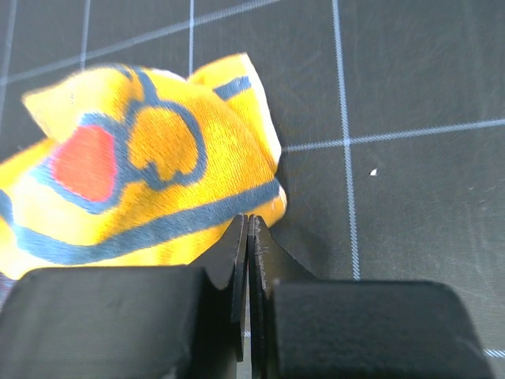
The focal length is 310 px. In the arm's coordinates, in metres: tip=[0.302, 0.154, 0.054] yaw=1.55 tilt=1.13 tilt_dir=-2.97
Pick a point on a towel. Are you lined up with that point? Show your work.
Towel: pixel (151, 157)
Going straight down, the gripper lands at: (273, 233)
Error right in the image ≈ -0.029 m
Error up in the image ≈ 0.025 m
Image right, in the arm's axes = (cos(yaw), sin(yaw)) = (cos(1.55), sin(1.55)) = (0.021, 1.000)
Image up, in the arm's axes = (-sin(yaw), cos(yaw)) = (-1.000, 0.021)
Move = error right × image right + error up × image up = -0.029 × (0.021, 1.000) + 0.025 × (-1.000, 0.021) = (-0.026, -0.028) m
Goal = tip + move = (0.302, 0.154) + (-0.026, -0.028) = (0.276, 0.126) m
Distance to move = √((-0.026)² + (-0.028)²) = 0.038 m
Lined up (within 0.02 m)? 0.038 ≥ 0.02, so no
